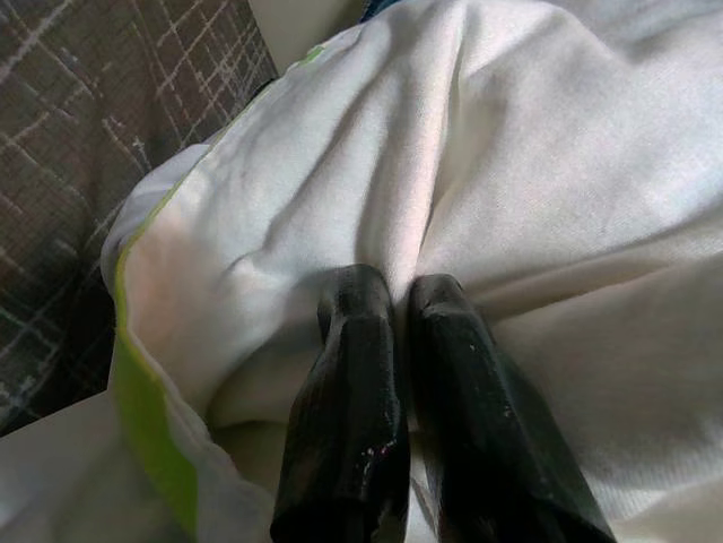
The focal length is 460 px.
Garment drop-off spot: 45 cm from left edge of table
Check if the white garment @ 508,146 is closer to camera than the spot at 643,396. -> Nope.
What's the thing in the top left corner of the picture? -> It's a dark grey-brown fabric-like surface with a pattern of pale crisscrossing lines.
Could you estimate how far the spot at 226,235 is from the camera (mm)? -> Around 115 millimetres.
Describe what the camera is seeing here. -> Two black gripper fingers are up against a rumpled white cloth with yellow-green edging, next to a dark patterned surface on the left.
Estimate how far from the lens the spot at 465,43 is. In mm, please. -> Around 113 millimetres.
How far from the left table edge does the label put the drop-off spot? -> 45 cm
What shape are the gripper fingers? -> They're long and narrow, tapering to blunt, rounded tips.
